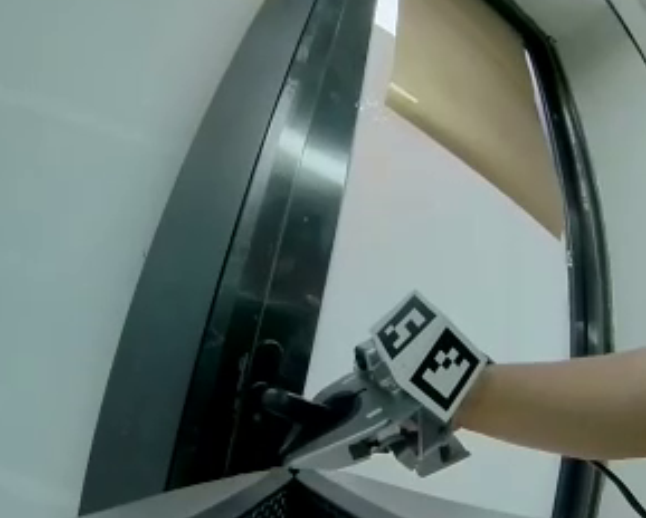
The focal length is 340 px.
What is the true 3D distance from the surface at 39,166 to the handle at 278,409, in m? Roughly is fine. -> 0.33 metres
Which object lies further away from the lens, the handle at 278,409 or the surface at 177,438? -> the handle at 278,409
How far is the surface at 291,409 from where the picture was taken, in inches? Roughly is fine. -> 11 inches
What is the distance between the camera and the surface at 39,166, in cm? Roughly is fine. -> 26 centimetres
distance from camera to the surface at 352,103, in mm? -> 462 millimetres
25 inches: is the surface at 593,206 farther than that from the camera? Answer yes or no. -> yes
